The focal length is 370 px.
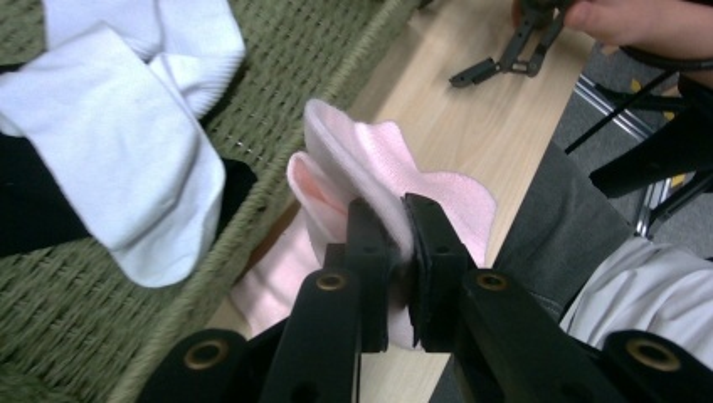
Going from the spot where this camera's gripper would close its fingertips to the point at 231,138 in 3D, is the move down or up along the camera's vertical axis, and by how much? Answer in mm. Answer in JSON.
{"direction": "up", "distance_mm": 54}

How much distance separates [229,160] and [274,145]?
38 mm

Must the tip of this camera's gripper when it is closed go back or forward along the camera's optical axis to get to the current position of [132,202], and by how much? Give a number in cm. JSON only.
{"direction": "forward", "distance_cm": 9.3}

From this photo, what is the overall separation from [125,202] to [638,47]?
443mm

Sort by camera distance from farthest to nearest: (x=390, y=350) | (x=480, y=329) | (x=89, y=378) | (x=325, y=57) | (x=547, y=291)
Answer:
(x=547, y=291)
(x=325, y=57)
(x=390, y=350)
(x=89, y=378)
(x=480, y=329)

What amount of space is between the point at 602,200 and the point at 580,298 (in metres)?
0.132

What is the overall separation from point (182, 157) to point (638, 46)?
1.322 ft

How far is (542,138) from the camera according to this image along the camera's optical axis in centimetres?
35.6

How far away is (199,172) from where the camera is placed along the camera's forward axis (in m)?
0.234

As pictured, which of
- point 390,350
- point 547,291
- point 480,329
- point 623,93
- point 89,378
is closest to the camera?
point 480,329

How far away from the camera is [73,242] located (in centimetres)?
22.8

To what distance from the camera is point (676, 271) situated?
1.247 feet

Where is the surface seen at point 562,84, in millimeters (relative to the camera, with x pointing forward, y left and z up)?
(378, -214, 122)

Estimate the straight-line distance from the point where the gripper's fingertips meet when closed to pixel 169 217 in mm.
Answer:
164

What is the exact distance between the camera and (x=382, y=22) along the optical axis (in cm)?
18.5

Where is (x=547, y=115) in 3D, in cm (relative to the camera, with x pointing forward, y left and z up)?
(36.4, -19.1, 8.7)

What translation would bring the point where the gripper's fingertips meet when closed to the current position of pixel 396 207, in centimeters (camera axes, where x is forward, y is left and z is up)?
(-1.2, -0.1, 0.6)

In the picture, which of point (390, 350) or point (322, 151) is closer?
point (322, 151)

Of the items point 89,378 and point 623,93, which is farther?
point 623,93

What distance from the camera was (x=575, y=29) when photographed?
294mm

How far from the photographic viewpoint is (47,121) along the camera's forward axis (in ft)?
0.706

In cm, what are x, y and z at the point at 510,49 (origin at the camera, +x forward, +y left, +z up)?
(30.0, -12.7, 12.6)

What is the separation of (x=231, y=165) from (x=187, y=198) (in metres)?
0.038

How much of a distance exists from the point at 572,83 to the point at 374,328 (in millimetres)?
407

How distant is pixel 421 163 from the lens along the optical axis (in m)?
0.313

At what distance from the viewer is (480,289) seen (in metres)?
0.070

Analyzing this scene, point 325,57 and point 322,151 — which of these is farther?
point 325,57
